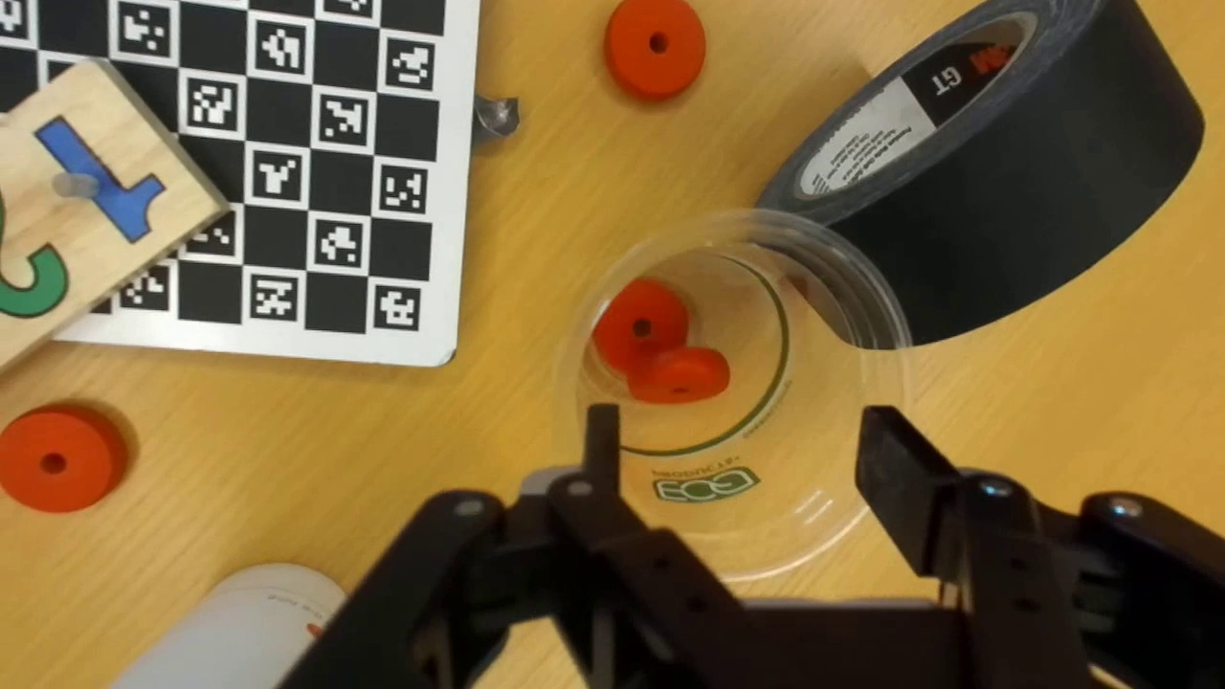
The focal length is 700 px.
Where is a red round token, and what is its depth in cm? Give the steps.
Pixel: (657, 34)
Edge pixels: (605, 50), (705, 50)
Apparent span = 705 - 605 = 100 px
Actual span ~ 3.7 cm
Depth = focal length * actual span / apparent span = 700 * 3.7 / 100 = 25.9 cm
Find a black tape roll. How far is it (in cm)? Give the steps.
Pixel: (1044, 87)
Edge pixels: (869, 257), (1158, 40)
Apparent span = sqrt((1158 - 869)**2 + (257 - 40)**2) = 361 px
Actual span ~ 8.9 cm
Depth = focal length * actual span / apparent span = 700 * 8.9 / 361 = 17.3 cm
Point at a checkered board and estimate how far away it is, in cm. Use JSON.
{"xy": [308, 92], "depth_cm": 22.6}
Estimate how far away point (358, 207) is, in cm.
23.3
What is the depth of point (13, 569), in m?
0.247
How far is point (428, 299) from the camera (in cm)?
24.1
